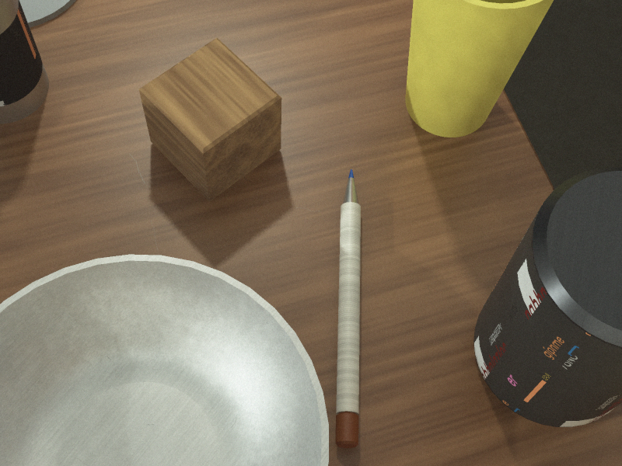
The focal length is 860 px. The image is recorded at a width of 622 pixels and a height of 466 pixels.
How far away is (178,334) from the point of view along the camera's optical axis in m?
0.39

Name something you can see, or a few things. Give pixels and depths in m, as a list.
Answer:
- pen (348, 320): 0.397 m
- cube (212, 118): 0.399 m

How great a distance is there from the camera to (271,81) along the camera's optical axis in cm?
47.0

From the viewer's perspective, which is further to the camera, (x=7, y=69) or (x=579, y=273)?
(x=7, y=69)

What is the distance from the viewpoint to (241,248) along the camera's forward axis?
1.387ft

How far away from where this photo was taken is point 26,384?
373 mm

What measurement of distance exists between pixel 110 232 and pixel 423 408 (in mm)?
174

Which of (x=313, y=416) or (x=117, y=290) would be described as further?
(x=117, y=290)

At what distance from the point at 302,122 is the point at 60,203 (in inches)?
5.19

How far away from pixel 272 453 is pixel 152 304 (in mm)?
85

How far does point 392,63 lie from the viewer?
0.48m

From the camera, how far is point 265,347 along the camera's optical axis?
0.37 metres

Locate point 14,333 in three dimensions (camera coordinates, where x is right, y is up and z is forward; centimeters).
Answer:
(-12.7, -4.3, 36.7)

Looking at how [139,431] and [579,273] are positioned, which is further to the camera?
[139,431]

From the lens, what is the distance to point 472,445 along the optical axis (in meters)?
0.38

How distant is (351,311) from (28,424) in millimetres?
151

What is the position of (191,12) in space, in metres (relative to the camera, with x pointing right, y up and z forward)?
(-0.068, 0.126, 0.490)

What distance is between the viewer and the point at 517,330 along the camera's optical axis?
1.109 feet
